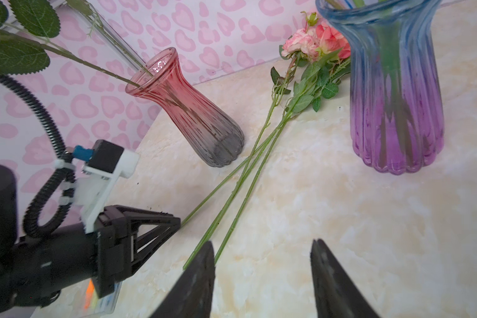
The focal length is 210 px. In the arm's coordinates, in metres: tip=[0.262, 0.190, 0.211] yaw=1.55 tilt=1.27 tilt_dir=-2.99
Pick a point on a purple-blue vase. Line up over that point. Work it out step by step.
Purple-blue vase: pixel (397, 100)
Going straight down, the gripper lands at: (349, 303)
Error right in the picture ~ 0.107 m
Error up in the picture ~ 0.132 m
Picture right, in the arm's axes = (cos(yaw), sin(yaw)) = (cos(1.55), sin(1.55)) = (0.021, 1.000)
Picture up, in the arm's axes = (-sin(yaw), cos(yaw)) = (-1.000, 0.021)
Move = error right * picture right + error up * picture up = 0.107 * (0.021, 1.000) + 0.132 * (-1.000, 0.021) = (-0.130, 0.110) m
New position = tip + move = (0.262, 0.190) + (-0.130, 0.110) = (0.132, 0.300) m
Length of the move = sqrt((-0.130)**2 + 0.110**2) = 0.170 m
Lined up before moving (within 0.02 m)? 0.170 >= 0.02, so no
